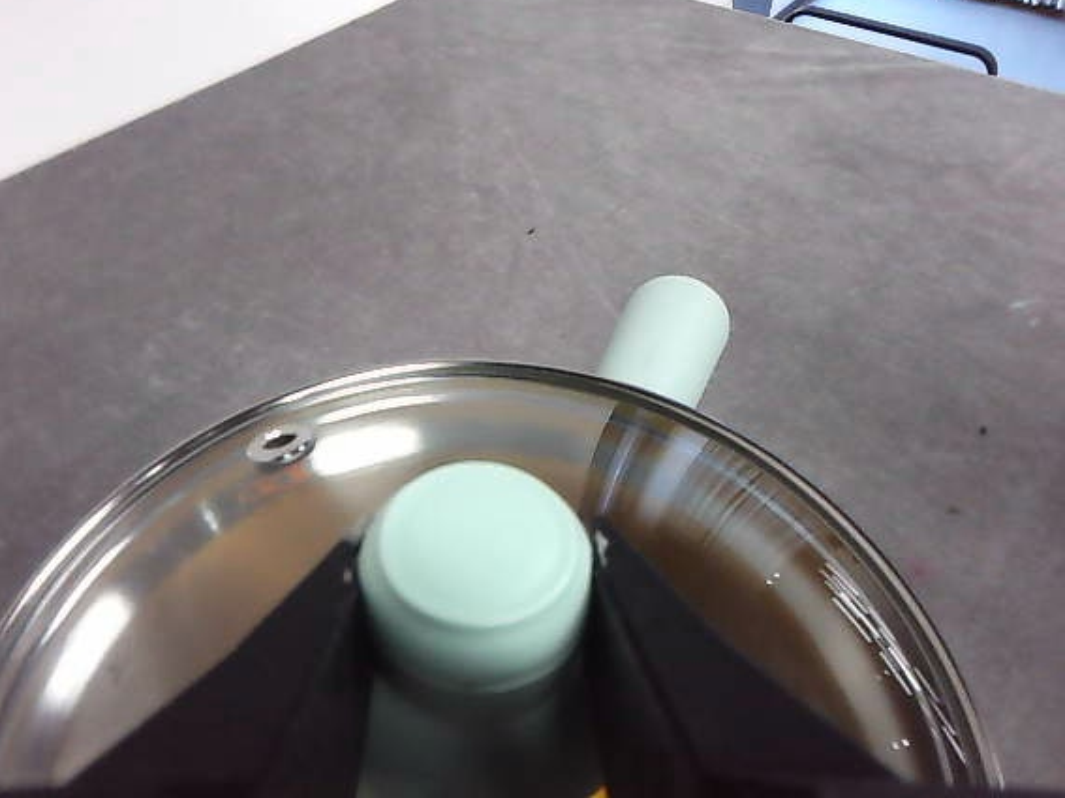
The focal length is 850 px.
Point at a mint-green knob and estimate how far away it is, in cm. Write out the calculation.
Pixel: (474, 558)
Opposite edges: (475, 462), (475, 690)
Span in the image = 690 - 462 = 228 px
Physical span ≈ 3.0 cm
Distance = focal length * physical span / span in the image = 850 * 3.0 / 228 = 11.2 cm
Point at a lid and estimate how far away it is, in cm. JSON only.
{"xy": [198, 545], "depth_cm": 16.2}
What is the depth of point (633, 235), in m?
0.486
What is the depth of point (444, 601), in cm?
10.3
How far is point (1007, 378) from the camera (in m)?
0.402
